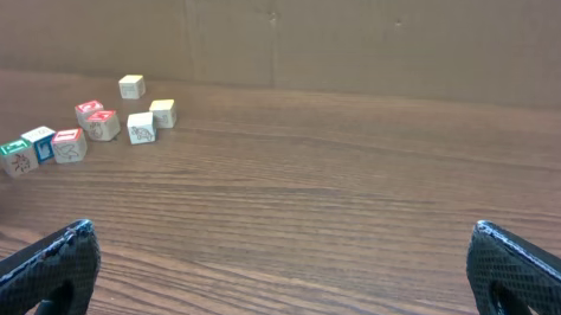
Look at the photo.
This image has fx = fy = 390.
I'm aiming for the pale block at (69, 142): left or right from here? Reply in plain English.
The pale block at (69, 142) lies to the gripper's left.

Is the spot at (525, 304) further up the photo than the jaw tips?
No.

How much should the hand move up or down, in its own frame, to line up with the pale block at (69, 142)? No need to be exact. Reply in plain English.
The TCP, moving up or down in the gripper's own frame to center on the pale block at (69, 142), needs to go 16 centimetres down.

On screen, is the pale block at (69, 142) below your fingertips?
No.

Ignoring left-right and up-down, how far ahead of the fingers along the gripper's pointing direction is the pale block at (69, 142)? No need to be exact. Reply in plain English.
The fingertips would come level with the pale block at (69, 142) after a forward move of 32 centimetres.

